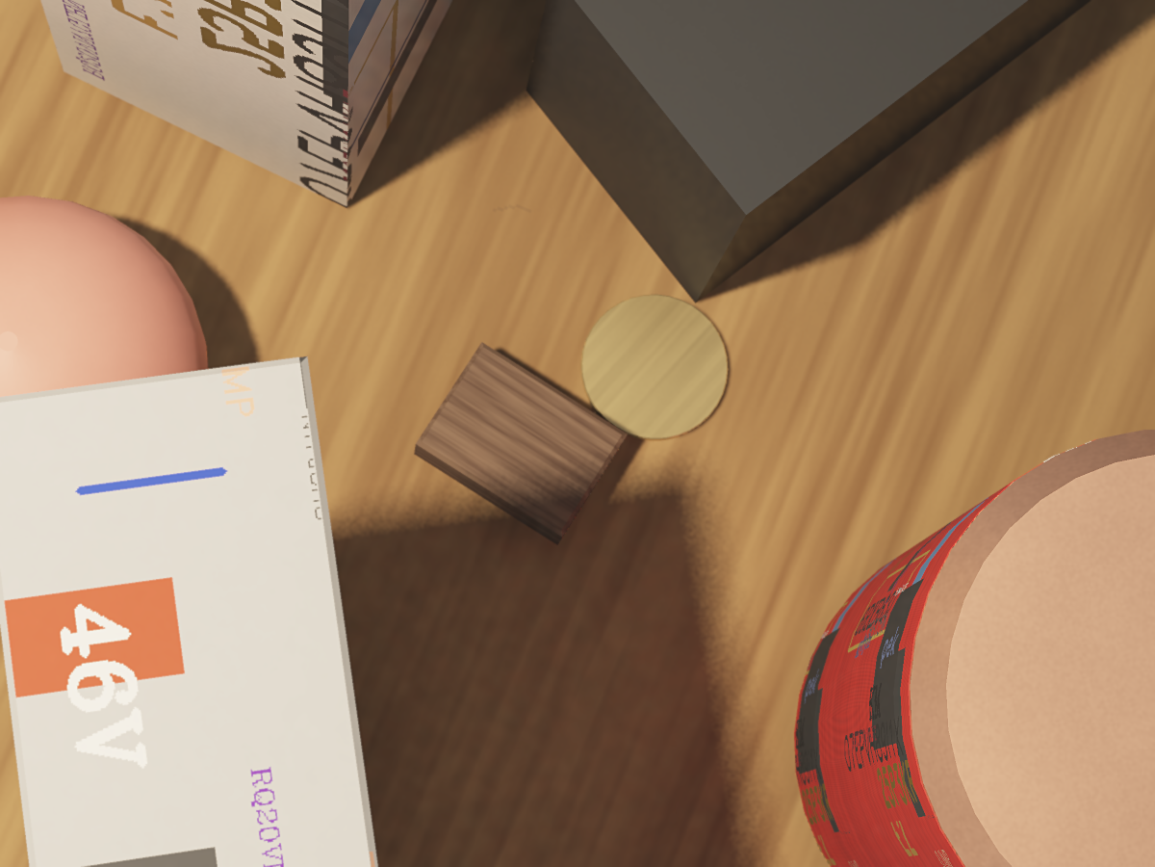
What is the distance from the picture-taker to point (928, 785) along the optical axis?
389 mm

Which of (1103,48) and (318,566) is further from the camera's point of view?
(1103,48)

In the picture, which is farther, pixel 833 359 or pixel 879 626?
pixel 833 359

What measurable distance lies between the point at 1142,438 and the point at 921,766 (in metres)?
0.054

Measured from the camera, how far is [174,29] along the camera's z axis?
444 millimetres

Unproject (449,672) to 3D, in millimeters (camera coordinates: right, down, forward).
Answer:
(-21, 40, 493)

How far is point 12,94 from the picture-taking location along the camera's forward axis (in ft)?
1.649

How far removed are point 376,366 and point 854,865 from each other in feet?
0.381

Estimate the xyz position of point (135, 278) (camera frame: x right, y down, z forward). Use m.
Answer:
(-0.067, -0.024, 0.452)

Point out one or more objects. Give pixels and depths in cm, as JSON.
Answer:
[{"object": "block", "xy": [519, 443], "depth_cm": 48.7}]

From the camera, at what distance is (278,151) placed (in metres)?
0.487

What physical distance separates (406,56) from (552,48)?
0.025 m

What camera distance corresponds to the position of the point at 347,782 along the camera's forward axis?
1.062 feet

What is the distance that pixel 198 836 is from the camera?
322 mm

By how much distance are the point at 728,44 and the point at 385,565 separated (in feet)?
0.357

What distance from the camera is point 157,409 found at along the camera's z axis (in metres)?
0.329

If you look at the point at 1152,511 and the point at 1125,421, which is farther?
the point at 1125,421

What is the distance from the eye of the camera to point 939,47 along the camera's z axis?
449 mm
